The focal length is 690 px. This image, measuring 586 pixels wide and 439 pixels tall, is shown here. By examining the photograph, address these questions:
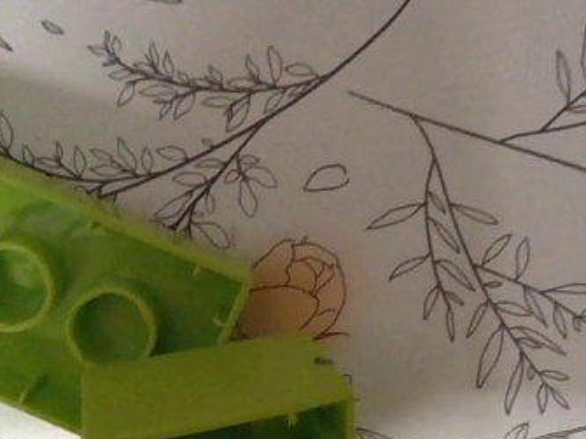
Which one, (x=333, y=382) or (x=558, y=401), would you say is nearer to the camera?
(x=333, y=382)

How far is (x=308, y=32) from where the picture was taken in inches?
4.08

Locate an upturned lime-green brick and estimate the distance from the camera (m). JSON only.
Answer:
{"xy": [223, 417], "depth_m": 0.079}

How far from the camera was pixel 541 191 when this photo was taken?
0.353 feet

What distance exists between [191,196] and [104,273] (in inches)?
0.71

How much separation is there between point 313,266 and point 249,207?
0.55 inches

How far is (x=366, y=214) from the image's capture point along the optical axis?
0.353 ft

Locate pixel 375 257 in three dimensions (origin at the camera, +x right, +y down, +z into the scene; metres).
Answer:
(0.013, 0.006, 0.108)

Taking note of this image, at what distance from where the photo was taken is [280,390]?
0.083 meters

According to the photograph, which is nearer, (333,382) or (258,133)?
(333,382)

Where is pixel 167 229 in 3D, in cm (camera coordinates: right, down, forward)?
(-2.0, 0.2, 10.6)

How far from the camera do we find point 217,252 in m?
0.108

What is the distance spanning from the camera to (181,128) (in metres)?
0.105

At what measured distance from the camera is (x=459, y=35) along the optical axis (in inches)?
4.11

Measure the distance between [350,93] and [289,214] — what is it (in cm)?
2.1

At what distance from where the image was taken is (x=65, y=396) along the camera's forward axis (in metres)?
0.100

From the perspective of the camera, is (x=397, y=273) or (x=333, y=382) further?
(x=397, y=273)
